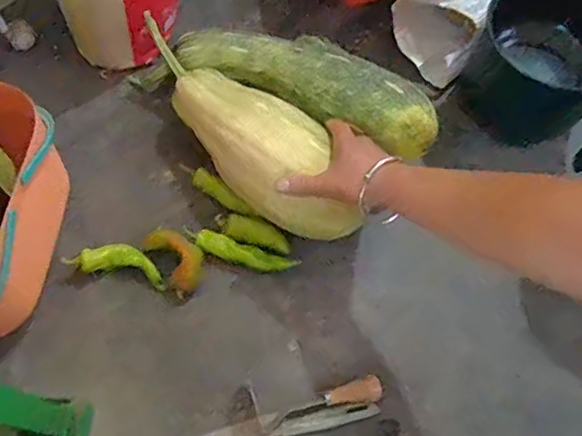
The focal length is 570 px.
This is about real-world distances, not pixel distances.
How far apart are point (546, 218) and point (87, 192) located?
1.736 ft

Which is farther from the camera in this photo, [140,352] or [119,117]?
[119,117]

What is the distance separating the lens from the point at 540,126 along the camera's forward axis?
0.710 metres

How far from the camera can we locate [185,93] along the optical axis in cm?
68.5

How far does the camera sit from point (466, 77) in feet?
2.377

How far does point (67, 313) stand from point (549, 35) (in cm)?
67.5

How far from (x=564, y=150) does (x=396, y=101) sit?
225mm

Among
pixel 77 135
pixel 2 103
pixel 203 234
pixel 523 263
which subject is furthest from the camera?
pixel 77 135

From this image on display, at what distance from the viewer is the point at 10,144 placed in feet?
1.985

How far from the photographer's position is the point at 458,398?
0.624 metres

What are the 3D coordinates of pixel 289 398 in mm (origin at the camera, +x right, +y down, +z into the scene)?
(-3, 192, 620)

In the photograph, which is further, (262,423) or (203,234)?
(203,234)

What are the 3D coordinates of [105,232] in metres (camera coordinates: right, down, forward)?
(-0.228, 0.017, 0.685)

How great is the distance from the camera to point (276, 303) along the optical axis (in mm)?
661

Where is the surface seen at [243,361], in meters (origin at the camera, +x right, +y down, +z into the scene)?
(-0.054, 0.158, 0.641)

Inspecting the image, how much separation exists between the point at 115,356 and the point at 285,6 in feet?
1.842

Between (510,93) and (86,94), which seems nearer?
(510,93)

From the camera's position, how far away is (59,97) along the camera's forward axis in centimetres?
78.3

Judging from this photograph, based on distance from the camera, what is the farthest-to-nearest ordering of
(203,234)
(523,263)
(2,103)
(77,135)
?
(77,135) > (203,234) > (2,103) > (523,263)

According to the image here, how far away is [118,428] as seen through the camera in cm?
59.9

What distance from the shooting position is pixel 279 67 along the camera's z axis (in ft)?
2.300

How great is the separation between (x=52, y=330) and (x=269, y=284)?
245mm

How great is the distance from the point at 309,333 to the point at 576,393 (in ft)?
0.916
